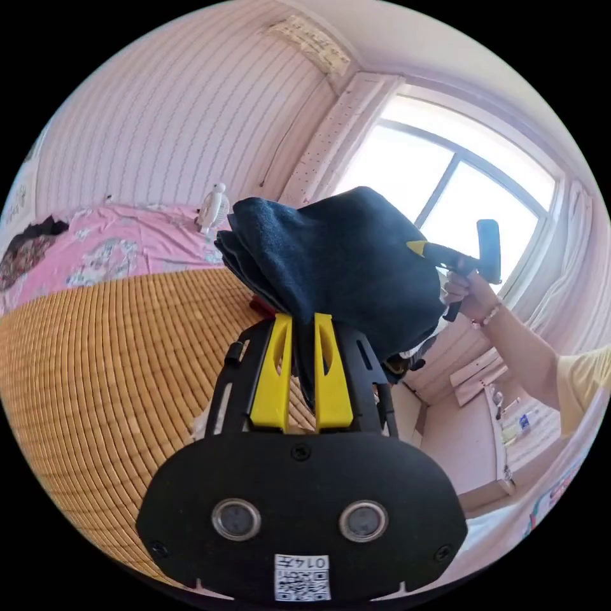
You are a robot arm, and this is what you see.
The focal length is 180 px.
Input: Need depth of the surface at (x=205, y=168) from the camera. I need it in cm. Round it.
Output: About 129cm
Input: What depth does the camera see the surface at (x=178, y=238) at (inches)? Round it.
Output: About 34in
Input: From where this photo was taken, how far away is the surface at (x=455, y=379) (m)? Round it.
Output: About 1.31m
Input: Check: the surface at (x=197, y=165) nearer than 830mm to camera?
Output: No
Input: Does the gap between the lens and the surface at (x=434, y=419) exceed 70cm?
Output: Yes
